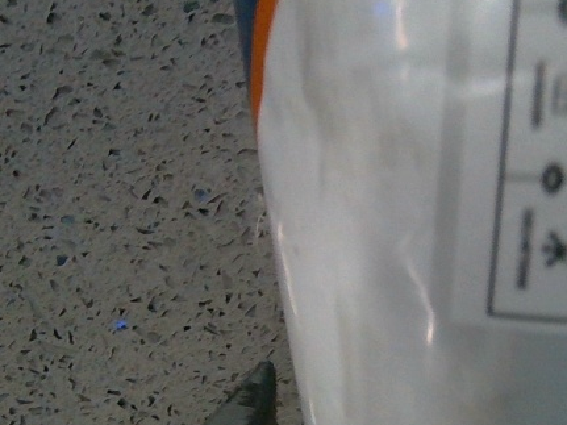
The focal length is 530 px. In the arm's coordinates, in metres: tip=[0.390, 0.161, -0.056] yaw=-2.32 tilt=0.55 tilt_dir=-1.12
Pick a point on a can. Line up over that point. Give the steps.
Can: pixel (458, 269)
Going straight down, the gripper lands at: (330, 349)
Offset right in the image ≈ -0.005 m, ignoring height (the point only appears right of the landing spot because of the viewpoint)
Offset up in the image ≈ 0.023 m
Image right, in the arm's axes = (cos(yaw), sin(yaw)) = (cos(-2.32), sin(-2.32)) = (-0.681, -0.732)
Image up, in the arm's axes = (-sin(yaw), cos(yaw)) = (0.732, -0.681)
Move = offset right · image right + offset up · image up = -0.005 · (-0.681, -0.732) + 0.023 · (0.732, -0.681) = (0.020, -0.012) m
Goal = tip + move = (0.390, 0.161) + (0.020, -0.012) = (0.410, 0.149) m
Distance to move = √(0.020² + (-0.012)²) = 0.023 m
Lined up already (within 0.02 m)? 0.023 ≥ 0.02, so no
